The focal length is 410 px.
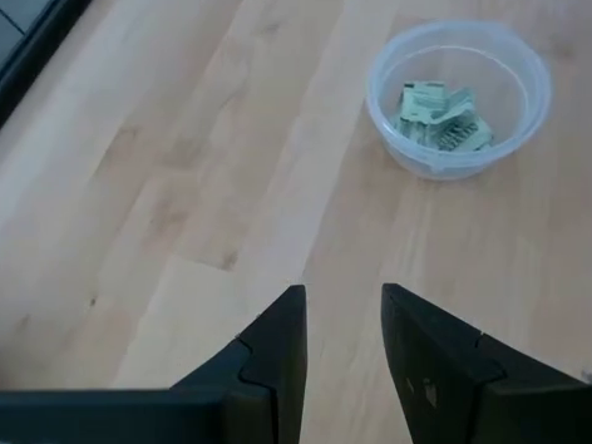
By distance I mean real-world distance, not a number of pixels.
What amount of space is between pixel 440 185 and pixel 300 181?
0.097 meters

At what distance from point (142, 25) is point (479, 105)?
1.024ft

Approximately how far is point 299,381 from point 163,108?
0.308 m

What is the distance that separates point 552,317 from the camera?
23.1cm

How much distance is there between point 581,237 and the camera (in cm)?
24.6

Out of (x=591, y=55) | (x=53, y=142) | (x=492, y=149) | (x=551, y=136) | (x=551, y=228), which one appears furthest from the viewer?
(x=53, y=142)

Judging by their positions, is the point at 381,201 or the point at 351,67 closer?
the point at 381,201

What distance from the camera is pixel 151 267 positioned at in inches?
11.15

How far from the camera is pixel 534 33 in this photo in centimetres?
31.5

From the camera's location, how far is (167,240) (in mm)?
290

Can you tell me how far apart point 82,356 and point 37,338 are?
3.9cm

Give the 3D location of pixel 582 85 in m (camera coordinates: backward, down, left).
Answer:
(-0.290, -0.099, -0.209)

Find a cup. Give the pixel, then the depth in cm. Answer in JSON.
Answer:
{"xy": [458, 98], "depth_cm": 28.6}

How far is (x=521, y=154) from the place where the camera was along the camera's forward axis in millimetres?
275

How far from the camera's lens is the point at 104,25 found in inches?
15.55

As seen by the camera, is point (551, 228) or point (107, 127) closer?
point (551, 228)

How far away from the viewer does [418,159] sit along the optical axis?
236mm

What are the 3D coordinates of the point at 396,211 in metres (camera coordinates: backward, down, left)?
(-0.272, -0.007, -0.068)
